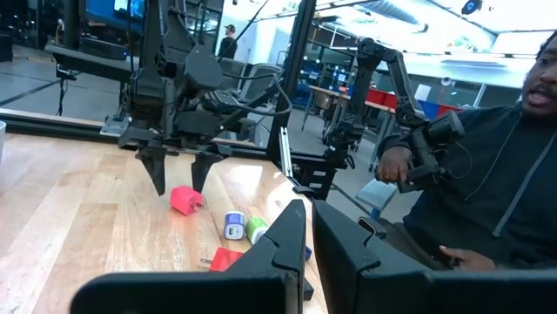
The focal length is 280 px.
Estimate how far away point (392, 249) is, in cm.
6.7
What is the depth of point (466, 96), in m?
4.573
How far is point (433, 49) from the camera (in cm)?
468.2
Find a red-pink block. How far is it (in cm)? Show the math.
Position in the image: (186, 199)
Edges: (172, 191), (195, 206)
Size in the image = sqrt((195 - 172)**2 + (206 - 191)**2) = 27 px
Real size ~ 4.5 cm
Distance from the camera = focal length * real size / size in the image = 280 * 4.5 / 27 = 46.7 cm
